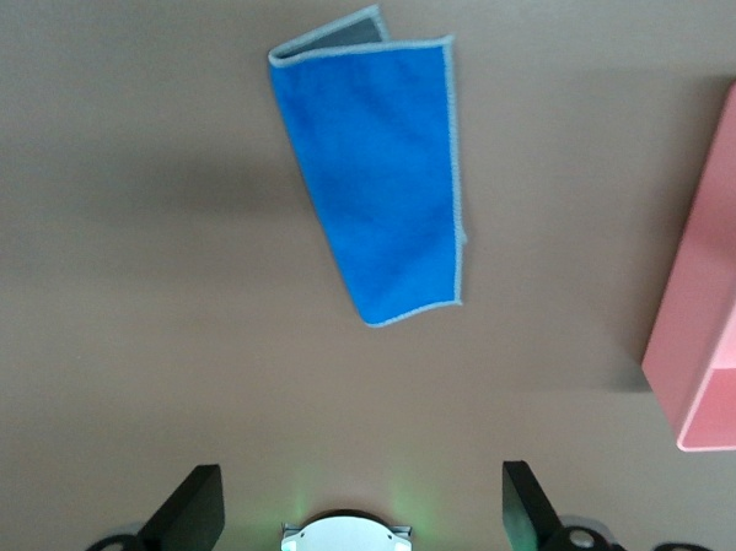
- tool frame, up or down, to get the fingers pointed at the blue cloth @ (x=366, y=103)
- Shift up.
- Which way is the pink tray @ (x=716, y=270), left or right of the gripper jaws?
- From what I can see, right.
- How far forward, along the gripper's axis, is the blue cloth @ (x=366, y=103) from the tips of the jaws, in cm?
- Something like 22.2 cm.
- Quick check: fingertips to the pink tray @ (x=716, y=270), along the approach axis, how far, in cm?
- I'd say 21.9 cm.
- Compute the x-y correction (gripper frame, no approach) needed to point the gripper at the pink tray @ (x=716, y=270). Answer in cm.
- Go 27.0 cm to the right and 5.5 cm up.
